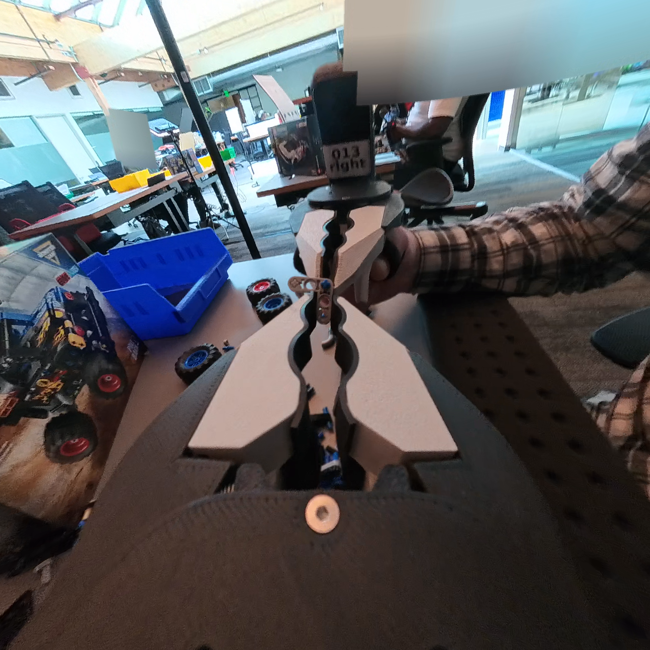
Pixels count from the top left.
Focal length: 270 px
Prompt: How far away from the viewer does the spot at (525, 241) sit in cm?
Response: Roughly 30.9 centimetres.

Prompt: What's the z-distance of the spot at (206, 183) from the camera in cm?
Response: Roughly 301.3 centimetres.

Prompt: Give me the depth of the spot at (134, 303). Report lengths in cm.
Response: Roughly 39.3 centimetres.

Prompt: The spot at (328, 238) is how far from the camera in cm?
Response: Roughly 18.1 centimetres.

Prompt: what is distance between the spot at (135, 199) and the spot at (206, 183)
Report lengths in cm.
Response: Roughly 103.1 centimetres.

Prompt: How far does the spot at (135, 199) lie from the point of view of this shot in cm?
Response: Roughly 217.4 centimetres.

Prompt: Determine the distance from the spot at (309, 364) to the spot at (51, 443). Report lengths in cm.
Response: Roughly 24.2 centimetres.

